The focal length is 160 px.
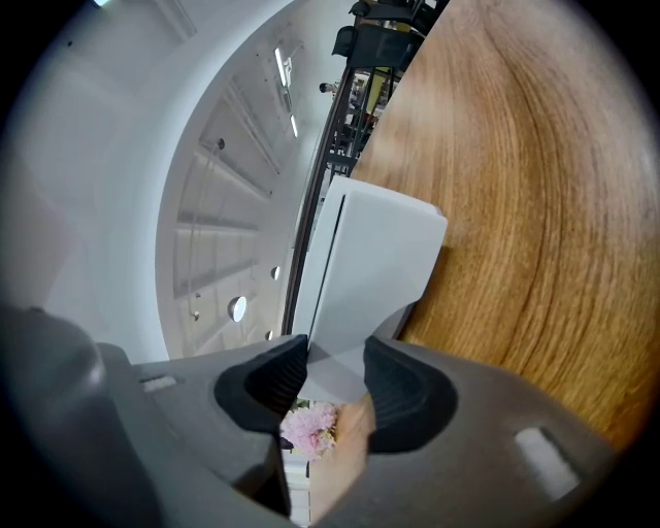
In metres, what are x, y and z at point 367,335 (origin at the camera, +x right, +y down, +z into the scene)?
(0.026, 0.056, 0.109)

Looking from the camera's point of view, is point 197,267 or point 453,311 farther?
point 197,267

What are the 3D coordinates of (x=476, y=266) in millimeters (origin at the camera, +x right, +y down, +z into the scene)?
(78, 3, 67)

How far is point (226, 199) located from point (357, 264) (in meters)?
4.539

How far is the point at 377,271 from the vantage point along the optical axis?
100 mm

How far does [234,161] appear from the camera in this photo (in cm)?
319.3

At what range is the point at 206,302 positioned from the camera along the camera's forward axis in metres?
3.182

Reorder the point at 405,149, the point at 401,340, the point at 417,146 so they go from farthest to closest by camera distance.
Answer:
the point at 405,149, the point at 417,146, the point at 401,340

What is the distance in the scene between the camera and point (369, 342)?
0.337 ft

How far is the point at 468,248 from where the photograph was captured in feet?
0.244

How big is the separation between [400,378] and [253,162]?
5551 millimetres

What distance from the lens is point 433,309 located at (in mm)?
93

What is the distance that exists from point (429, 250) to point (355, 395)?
15.3cm

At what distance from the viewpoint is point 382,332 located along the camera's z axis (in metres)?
0.109

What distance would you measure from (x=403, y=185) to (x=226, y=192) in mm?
4487

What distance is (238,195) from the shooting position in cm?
382.8

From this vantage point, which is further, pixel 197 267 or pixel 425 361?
pixel 197 267

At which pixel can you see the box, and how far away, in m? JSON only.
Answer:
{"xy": [376, 259], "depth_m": 0.098}
